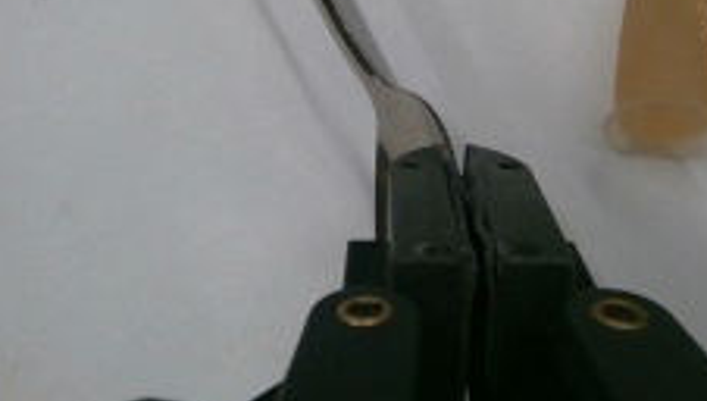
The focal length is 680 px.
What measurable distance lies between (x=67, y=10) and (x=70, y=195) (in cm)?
4.9

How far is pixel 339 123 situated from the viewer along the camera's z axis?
138mm

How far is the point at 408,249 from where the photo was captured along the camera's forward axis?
0.077 meters

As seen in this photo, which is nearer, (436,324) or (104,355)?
(436,324)

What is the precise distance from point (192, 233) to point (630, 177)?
84 millimetres

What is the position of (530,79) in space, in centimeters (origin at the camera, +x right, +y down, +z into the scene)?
(3.6, -2.5, 13.7)

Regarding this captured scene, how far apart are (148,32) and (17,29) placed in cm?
3.2

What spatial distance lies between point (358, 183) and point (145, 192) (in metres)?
0.042

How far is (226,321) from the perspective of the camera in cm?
12.4

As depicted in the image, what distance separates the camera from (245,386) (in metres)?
0.119

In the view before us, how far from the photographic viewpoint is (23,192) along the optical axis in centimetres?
14.0

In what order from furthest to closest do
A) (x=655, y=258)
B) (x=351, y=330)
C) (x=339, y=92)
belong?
1. (x=339, y=92)
2. (x=655, y=258)
3. (x=351, y=330)

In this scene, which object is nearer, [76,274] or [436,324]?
[436,324]

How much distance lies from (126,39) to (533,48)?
0.295ft

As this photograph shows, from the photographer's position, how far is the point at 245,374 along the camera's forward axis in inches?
4.71

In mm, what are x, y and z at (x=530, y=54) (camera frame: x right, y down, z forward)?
(37, -31, 140)

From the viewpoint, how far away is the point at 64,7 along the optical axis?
16.0 centimetres

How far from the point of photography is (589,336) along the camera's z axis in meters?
0.066

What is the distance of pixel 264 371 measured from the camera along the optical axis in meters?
0.120

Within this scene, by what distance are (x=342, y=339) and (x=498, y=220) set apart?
27mm

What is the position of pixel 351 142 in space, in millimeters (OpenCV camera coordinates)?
(0, -12, 136)

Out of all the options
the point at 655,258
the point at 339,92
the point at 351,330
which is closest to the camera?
the point at 351,330

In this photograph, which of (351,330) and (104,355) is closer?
(351,330)
